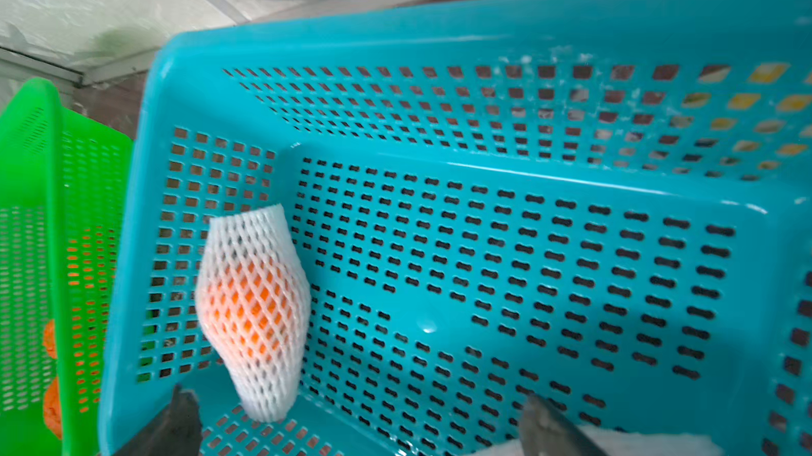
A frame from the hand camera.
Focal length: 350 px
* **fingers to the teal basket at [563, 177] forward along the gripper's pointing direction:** 11 centimeters
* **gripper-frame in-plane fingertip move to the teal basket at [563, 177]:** Right by 11 centimeters; up by 2 centimeters
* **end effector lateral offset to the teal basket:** Right by 11 centimeters
